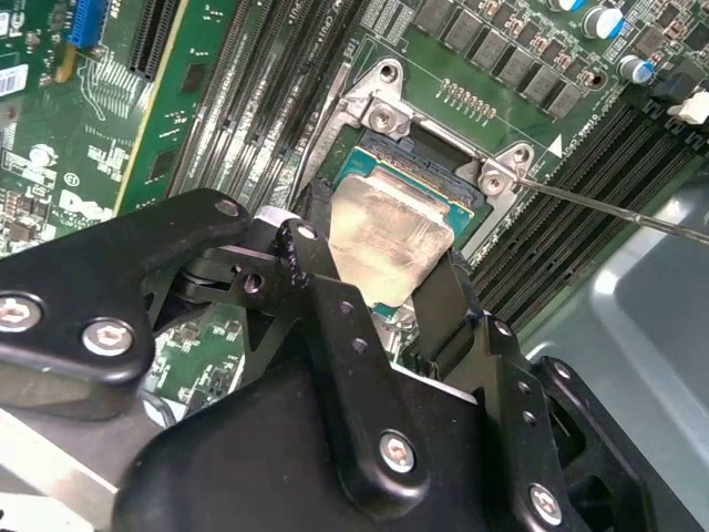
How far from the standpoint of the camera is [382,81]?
0.14 meters

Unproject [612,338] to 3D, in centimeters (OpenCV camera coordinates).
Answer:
(10.1, 2.9, 16.9)

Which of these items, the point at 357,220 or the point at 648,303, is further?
the point at 648,303

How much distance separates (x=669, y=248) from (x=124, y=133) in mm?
204

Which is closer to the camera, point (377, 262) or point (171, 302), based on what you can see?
point (171, 302)

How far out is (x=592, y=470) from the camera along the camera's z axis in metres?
0.09

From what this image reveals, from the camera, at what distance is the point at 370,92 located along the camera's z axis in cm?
14.3

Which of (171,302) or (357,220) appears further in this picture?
(357,220)

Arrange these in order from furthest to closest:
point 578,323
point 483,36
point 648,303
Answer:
point 578,323
point 648,303
point 483,36

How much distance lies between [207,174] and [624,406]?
16.9 centimetres

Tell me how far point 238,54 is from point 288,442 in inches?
4.69

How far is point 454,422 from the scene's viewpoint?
8.3 cm

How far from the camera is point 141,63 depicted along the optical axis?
0.430ft

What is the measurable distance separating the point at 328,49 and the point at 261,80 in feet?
0.08

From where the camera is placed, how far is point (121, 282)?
0.07m

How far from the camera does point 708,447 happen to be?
4.99 inches

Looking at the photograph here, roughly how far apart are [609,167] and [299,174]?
4.42 inches

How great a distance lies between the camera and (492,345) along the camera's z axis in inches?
4.34

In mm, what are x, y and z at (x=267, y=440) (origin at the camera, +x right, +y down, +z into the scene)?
(-12, 25, 61)

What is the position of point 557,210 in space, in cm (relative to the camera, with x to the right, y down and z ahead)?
(7.9, -2.1, 16.8)

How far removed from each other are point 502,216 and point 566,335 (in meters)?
0.06

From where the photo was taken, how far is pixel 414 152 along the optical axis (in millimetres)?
153

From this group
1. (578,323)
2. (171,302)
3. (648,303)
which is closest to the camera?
(171,302)
